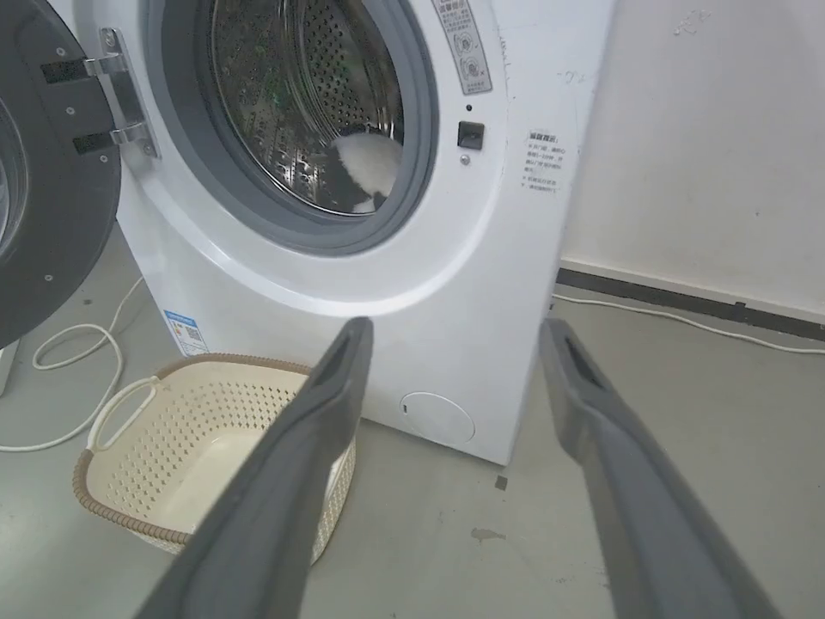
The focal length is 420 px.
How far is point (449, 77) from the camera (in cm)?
34.7
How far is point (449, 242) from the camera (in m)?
0.437
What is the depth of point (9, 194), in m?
0.411
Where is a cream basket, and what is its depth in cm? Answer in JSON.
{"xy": [150, 475], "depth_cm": 55.8}
